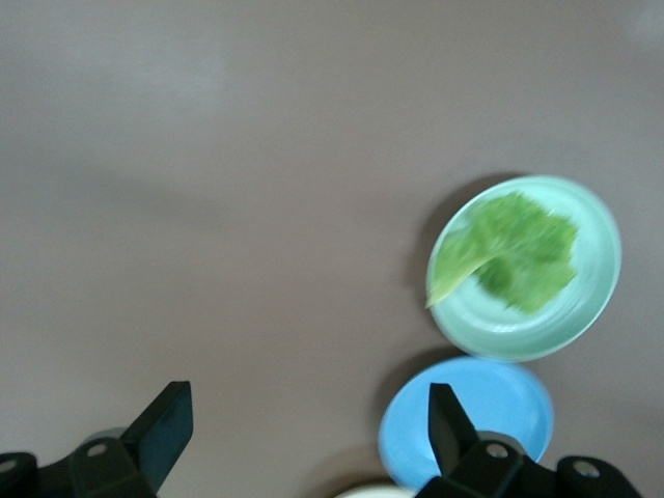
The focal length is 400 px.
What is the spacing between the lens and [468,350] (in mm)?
456

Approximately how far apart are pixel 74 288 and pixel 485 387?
1.552 ft

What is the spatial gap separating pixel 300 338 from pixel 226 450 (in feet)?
0.582

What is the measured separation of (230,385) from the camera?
46.7cm

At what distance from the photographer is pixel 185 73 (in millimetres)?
379

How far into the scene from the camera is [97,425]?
0.477 meters

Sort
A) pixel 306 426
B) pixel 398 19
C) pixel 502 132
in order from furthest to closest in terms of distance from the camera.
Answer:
pixel 306 426 → pixel 502 132 → pixel 398 19

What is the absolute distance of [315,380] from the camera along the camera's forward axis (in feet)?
1.536

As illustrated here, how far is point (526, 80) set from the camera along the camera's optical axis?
0.389 metres

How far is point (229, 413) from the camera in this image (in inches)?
18.77

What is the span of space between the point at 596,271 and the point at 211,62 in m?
0.446

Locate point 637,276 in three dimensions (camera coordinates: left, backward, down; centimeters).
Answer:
(-33.7, -44.5, 2.6)

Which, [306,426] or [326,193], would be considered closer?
[326,193]

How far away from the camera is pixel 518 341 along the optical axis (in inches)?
17.55

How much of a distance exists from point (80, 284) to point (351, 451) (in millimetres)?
368

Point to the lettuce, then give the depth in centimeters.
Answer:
(514, 255), 40.8 centimeters

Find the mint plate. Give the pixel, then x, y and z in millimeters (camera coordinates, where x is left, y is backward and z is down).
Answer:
(593,306), at (-281, -433, 58)

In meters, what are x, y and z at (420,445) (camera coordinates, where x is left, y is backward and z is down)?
(-0.104, -0.486, 0.234)

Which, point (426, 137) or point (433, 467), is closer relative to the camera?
point (426, 137)
